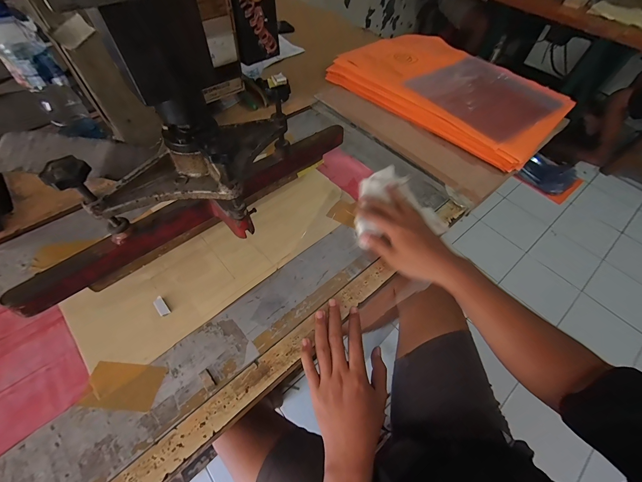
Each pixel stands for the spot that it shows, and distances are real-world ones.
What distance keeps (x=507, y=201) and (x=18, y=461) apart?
2244 millimetres

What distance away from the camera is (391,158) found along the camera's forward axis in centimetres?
58.2

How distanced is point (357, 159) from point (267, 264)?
308 millimetres

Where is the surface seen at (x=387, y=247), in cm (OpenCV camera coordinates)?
(10.1, 0.9, 41.6)

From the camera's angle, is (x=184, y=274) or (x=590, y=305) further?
(x=590, y=305)

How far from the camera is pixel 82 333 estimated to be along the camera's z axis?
353mm

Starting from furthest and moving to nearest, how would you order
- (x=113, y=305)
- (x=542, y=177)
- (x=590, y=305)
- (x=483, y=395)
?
(x=542, y=177)
(x=590, y=305)
(x=483, y=395)
(x=113, y=305)

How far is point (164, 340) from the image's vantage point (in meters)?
0.352

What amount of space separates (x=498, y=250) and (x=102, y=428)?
1929mm

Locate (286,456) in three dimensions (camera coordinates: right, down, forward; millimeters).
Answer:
(-63, 401, 508)

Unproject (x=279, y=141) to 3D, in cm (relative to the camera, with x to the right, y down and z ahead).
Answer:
(-6.2, -14.9, 41.1)

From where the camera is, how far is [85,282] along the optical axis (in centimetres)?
32.3

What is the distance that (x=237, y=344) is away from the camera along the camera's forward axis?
35.4cm

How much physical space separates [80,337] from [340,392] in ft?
1.111

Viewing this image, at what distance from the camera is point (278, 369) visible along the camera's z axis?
34.6 cm

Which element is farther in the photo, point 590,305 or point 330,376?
point 590,305

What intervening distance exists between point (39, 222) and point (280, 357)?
0.467 m

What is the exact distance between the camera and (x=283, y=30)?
0.942 meters

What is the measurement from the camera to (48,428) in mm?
298

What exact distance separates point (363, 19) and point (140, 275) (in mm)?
2482

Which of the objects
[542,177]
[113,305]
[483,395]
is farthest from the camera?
[542,177]

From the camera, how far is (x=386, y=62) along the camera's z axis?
0.743 m

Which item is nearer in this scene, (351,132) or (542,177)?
(351,132)
